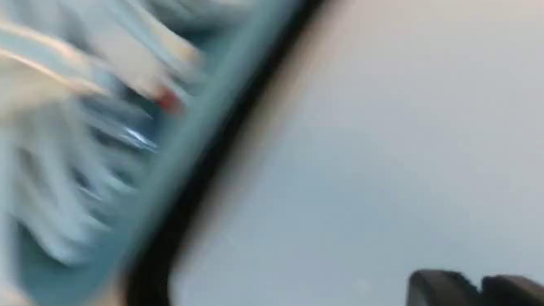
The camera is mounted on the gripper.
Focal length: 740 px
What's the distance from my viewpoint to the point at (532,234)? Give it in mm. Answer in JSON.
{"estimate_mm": 332}

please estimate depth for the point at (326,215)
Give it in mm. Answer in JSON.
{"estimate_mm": 341}

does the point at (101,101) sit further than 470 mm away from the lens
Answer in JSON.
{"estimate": false}

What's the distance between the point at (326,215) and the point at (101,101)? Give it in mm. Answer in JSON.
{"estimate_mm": 114}

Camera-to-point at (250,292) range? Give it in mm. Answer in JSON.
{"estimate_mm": 335}

